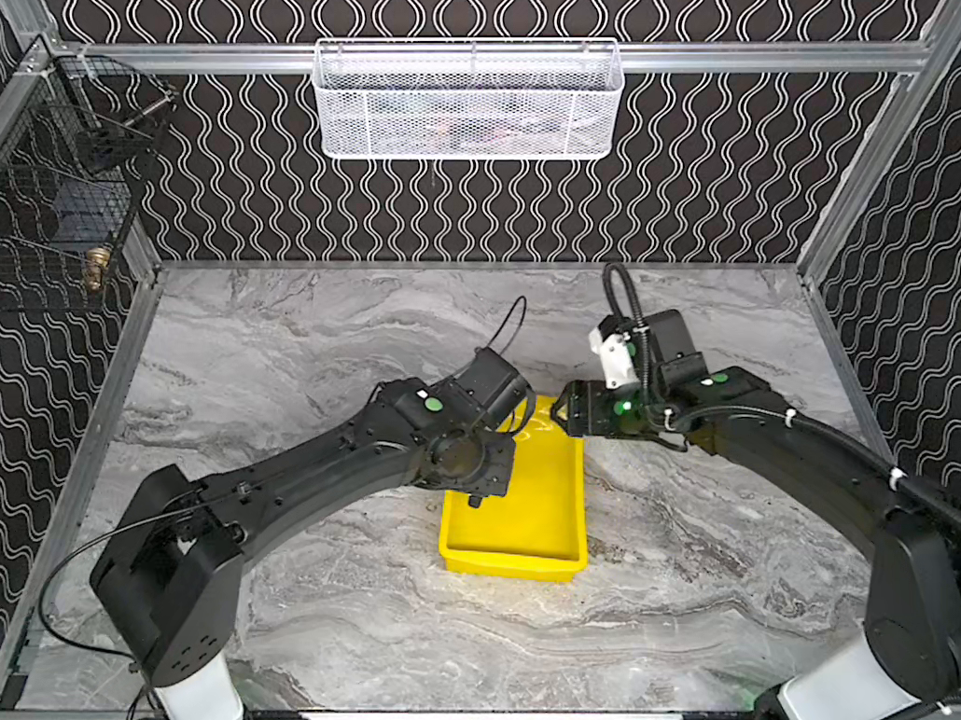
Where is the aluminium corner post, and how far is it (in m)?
(917, 92), 0.972 m
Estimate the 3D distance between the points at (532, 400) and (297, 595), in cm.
42.4
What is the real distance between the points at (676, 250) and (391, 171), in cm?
53.0
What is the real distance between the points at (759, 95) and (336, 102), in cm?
61.6
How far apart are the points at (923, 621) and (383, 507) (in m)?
0.635
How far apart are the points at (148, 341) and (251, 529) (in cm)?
76.2
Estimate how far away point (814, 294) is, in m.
1.264
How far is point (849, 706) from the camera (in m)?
0.580
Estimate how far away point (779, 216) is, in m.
1.191
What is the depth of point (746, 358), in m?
1.109
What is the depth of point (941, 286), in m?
0.927
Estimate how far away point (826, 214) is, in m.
1.172
